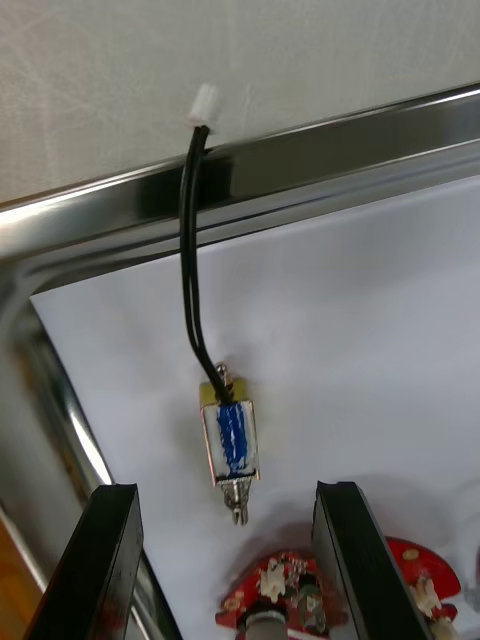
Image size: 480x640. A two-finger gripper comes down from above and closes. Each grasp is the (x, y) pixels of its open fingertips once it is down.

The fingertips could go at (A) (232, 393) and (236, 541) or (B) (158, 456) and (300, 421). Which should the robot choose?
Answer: B

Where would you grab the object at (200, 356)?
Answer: [[166, 421], [285, 401]]

